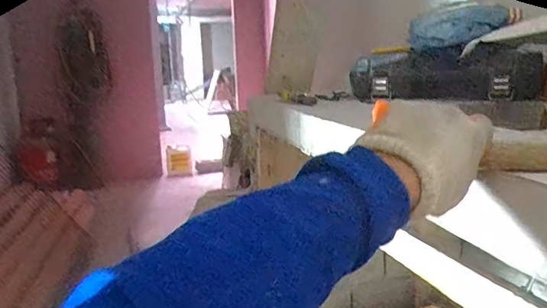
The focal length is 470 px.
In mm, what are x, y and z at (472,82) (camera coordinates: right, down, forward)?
(445, -161, 1042)

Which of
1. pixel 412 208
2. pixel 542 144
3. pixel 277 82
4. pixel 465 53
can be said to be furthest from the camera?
pixel 277 82

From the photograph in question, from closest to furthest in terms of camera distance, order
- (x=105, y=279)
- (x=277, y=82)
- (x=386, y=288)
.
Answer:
(x=105, y=279)
(x=277, y=82)
(x=386, y=288)

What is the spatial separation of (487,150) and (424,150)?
3.37 inches

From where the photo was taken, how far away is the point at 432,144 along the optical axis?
342mm

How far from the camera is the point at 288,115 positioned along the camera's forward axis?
101.3 centimetres

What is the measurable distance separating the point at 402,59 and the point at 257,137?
1.521 ft

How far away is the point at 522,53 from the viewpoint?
96.8cm

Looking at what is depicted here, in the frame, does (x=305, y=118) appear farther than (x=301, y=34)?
No

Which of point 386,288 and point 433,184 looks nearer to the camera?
point 433,184

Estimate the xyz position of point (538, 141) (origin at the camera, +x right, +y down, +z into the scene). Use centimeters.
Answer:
(21.2, -1.0, 37.0)

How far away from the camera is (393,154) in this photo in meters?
0.331

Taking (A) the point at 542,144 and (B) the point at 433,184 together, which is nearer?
(B) the point at 433,184

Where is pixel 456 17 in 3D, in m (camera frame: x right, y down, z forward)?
(0.402, -0.299, 1.027)

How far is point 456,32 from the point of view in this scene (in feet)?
3.384

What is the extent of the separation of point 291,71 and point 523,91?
0.642m

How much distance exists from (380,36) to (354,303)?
1.267 m

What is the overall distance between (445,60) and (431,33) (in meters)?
0.070

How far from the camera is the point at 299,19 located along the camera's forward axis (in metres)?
1.373

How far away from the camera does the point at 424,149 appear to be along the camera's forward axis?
0.336m

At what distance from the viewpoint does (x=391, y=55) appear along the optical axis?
1115mm

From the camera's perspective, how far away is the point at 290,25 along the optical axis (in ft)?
4.459
